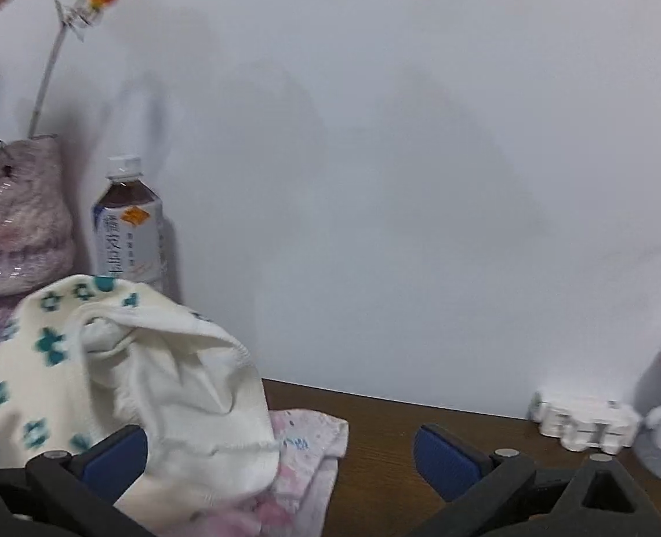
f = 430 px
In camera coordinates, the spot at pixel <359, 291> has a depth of 15.2 in.
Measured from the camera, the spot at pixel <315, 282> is 15.5 in away.
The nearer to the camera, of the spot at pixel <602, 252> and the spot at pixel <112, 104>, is the spot at pixel <602, 252>.
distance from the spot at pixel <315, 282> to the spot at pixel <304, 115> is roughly 5.9 in
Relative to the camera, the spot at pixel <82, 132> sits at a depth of 15.5 in.
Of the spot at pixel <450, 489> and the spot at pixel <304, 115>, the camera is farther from the spot at pixel <304, 115>.
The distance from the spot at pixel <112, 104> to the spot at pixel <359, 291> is 12.2 in.
